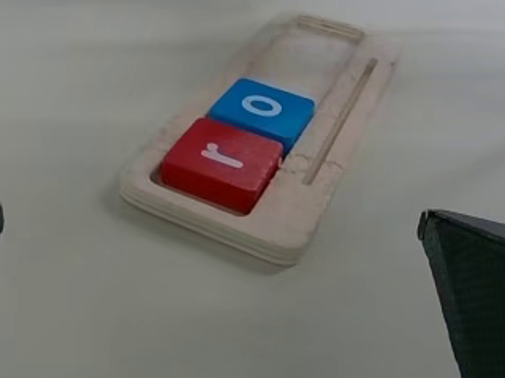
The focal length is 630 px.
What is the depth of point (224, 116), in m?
0.24
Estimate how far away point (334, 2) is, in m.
0.37
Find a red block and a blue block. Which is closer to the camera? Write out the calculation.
Red block: at (220, 163), depth ≈ 21.2 cm
Blue block: at (276, 114), depth ≈ 24.1 cm
Comparison: 21.2 < 24.1
Answer: red block
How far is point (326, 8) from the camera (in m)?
0.36
